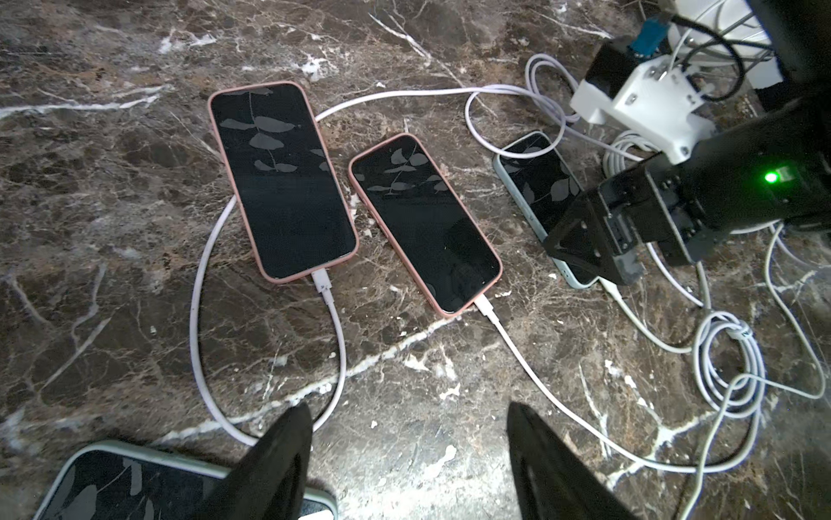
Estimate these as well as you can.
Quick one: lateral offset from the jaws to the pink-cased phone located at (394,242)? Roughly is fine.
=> From here, 1 cm left.
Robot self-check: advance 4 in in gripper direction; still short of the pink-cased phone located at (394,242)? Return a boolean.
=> True
